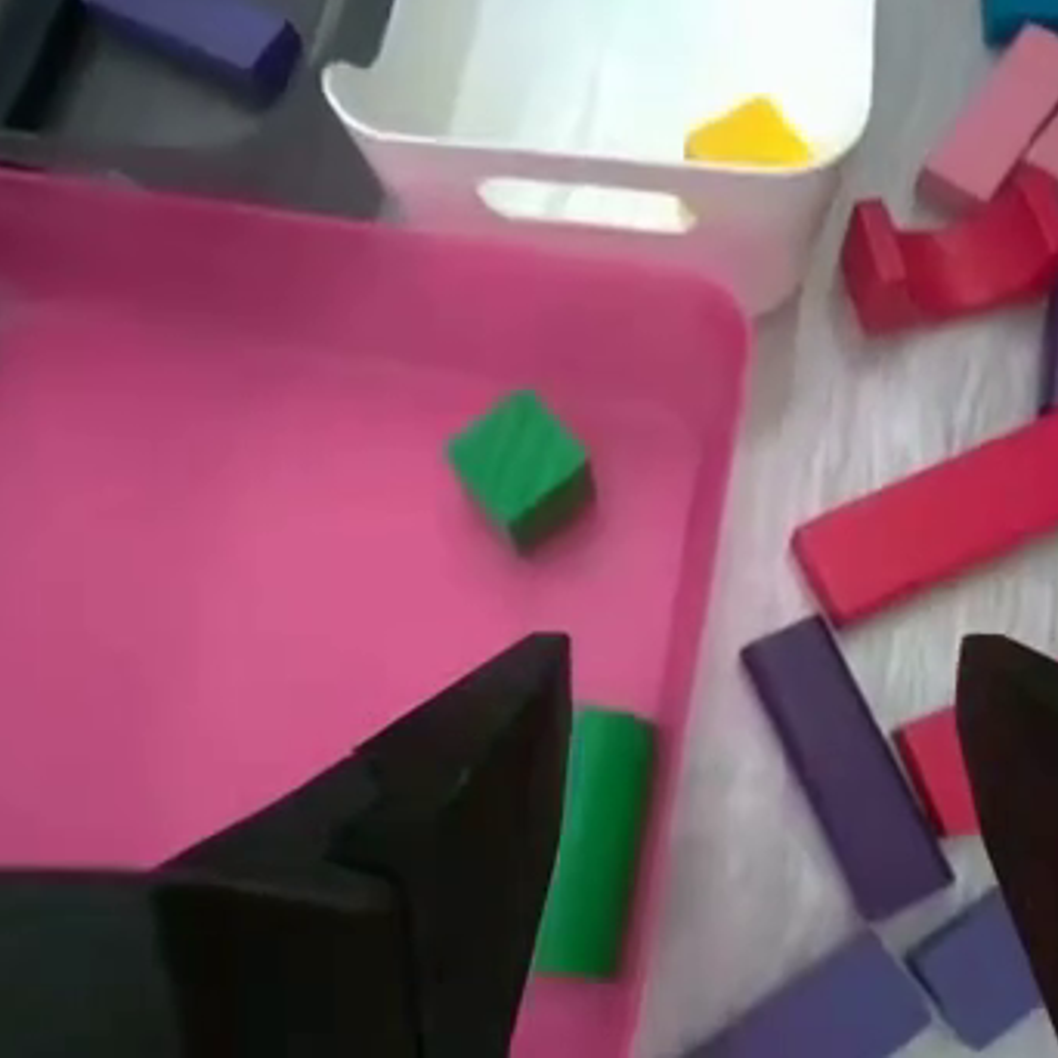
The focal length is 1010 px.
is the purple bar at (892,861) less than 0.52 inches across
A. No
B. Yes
A

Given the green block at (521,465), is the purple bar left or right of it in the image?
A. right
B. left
A

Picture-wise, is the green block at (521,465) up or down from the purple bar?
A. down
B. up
B

